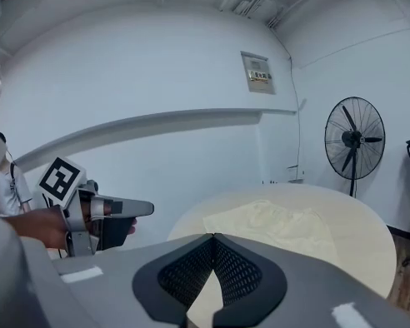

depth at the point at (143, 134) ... 44in
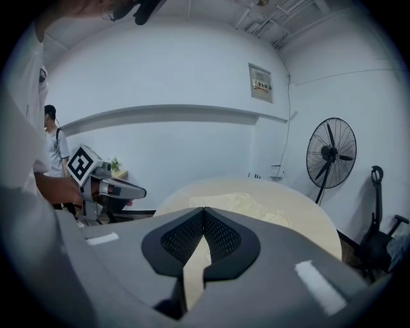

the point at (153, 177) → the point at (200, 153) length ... 27in
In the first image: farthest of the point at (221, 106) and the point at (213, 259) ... the point at (221, 106)
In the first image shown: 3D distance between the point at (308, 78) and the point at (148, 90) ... 75in
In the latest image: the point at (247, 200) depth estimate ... 21in
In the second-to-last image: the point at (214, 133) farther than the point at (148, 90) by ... 13in
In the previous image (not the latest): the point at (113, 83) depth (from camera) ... 35in
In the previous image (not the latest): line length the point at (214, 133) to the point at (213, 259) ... 51in
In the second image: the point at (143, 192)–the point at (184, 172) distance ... 41in
